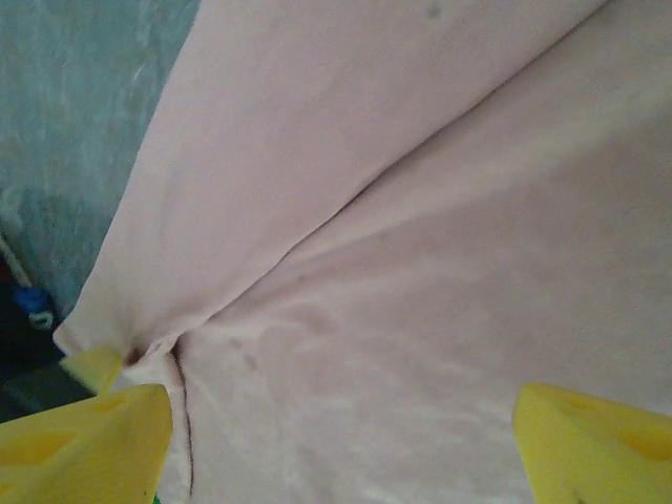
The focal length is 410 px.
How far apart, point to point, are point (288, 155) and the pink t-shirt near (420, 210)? 6.7 centimeters
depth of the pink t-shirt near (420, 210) 15.1 centimeters
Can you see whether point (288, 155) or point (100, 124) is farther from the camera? point (100, 124)
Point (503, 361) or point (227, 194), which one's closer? point (503, 361)
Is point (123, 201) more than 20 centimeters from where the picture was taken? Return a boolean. true
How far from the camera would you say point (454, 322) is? 15.7 centimeters
